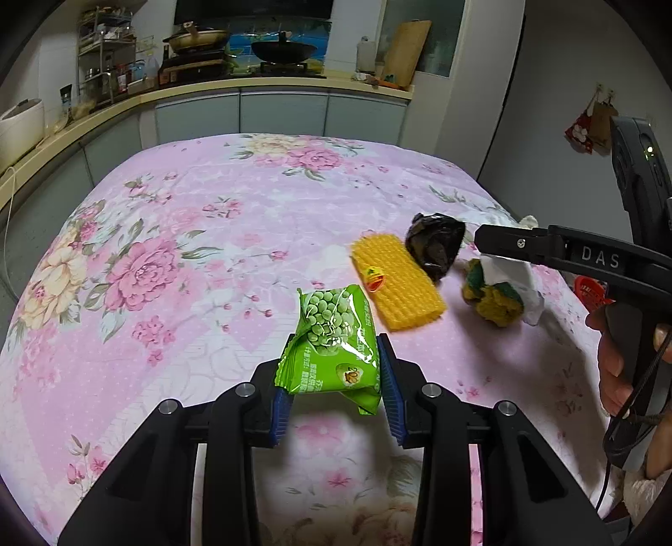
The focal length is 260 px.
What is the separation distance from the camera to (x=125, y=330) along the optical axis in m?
0.135

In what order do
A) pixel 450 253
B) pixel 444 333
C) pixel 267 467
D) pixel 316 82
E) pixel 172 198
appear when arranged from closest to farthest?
pixel 267 467
pixel 444 333
pixel 450 253
pixel 172 198
pixel 316 82

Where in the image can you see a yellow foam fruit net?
[397,283]

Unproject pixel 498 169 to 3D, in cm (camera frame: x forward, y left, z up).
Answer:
(193.6, -154.9, 104.2)

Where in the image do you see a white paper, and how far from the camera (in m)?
(510, 273), 0.138 m

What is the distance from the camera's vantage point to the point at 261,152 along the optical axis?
1.110 ft

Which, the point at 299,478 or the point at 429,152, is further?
the point at 429,152

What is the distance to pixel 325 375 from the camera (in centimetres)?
8.8

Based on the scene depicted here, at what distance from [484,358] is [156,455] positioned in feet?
0.647

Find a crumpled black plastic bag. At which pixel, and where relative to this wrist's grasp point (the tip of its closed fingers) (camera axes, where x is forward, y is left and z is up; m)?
(437, 246), offset (0.058, -0.079, 0.060)

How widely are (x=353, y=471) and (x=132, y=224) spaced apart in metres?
0.288

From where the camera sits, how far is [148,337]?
137 mm

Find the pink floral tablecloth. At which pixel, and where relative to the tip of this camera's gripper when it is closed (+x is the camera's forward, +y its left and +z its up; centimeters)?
[176,234], offset (7.4, 14.6, 7.5)

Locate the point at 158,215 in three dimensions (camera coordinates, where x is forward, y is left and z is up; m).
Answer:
(0.220, 0.184, 0.067)

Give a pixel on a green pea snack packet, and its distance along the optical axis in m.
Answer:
(333, 342), 0.100 m

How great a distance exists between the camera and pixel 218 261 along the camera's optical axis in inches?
7.56

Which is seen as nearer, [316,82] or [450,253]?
[450,253]

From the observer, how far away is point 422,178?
0.351 metres

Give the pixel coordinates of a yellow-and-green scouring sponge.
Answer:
(496, 300)

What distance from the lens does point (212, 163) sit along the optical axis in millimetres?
302

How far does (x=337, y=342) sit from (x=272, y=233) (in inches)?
5.95

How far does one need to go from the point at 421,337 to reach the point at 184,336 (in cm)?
15.9

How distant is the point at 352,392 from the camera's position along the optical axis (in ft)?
0.303
